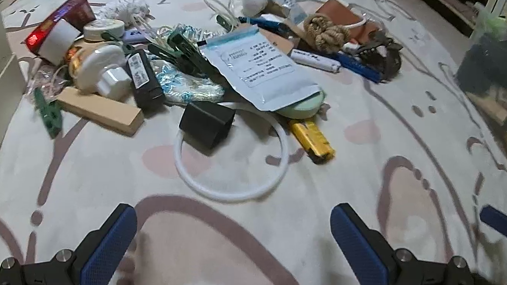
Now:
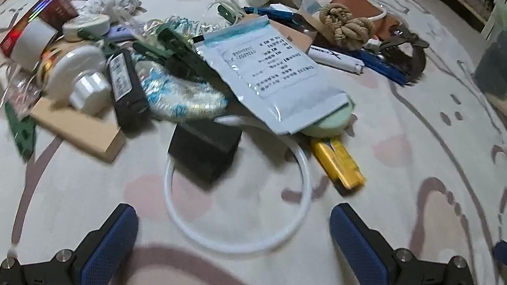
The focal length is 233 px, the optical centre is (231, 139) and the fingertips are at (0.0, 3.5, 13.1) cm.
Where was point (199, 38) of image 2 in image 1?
[202, 42]
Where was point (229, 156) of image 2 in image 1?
[226, 129]
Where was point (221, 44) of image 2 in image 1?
[219, 48]
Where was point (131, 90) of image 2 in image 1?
[149, 81]
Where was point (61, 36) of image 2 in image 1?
[80, 36]
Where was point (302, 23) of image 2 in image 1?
[287, 30]
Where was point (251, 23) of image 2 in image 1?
[244, 31]
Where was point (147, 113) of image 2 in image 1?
[162, 98]
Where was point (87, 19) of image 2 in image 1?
[104, 23]
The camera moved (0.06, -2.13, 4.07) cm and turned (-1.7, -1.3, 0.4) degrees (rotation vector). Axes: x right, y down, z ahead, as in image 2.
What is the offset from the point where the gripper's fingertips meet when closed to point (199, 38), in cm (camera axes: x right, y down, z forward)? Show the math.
Same point in image 1: (202, 42)
Lens distortion: small
Corrected for the turn = (202, 42) rotated by (1.7, 1.3, -0.4) degrees = (206, 34)
Shift in x = 206 - 199 = 7 px, too small to triangulate
Estimated depth: about 15.6 cm
Right of the camera: about -2.3 cm
Down from the camera: about -7.3 cm
From the fingertips = (right, down, depth) - fingertips = (-2.3, -7.3, 15.6) - (0.0, 3.5, 13.1) = (-2.3, -10.8, 2.5) cm
Is that point where the fingertips would close? no
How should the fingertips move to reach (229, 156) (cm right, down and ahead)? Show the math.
Same point in image 1: (226, 129)
Lens distortion: small
Corrected for the turn = (226, 129) rotated by (1.7, 1.3, -0.4) degrees = (231, 122)
Shift in y = 122 - 156 = -34 px
Pixels from centre = 122 - 139 = -17 px
Depth = (focal length * move down - pixels from centre * move ahead) / shift = (233 * (-2.13) - (-17) * 4.07) / (-34) = (-496.29 - (-69.19)) / (-34) = -427.1 / (-34) = 12.6 cm
Right of the camera = (x - centre x) * depth / focal length = (229 - 231) * 12.6 / 233 = -0.1 cm
Down from the camera = (y - centre y) * depth / focal length = (156 - 139) * 12.6 / 233 = 0.9 cm
From the fingertips = (right, down, depth) - fingertips = (-0.1, 0.9, 12.6) - (0.0, 3.5, 13.1) = (-0.1, -2.6, -0.5) cm
Is that point where the fingertips would close? no
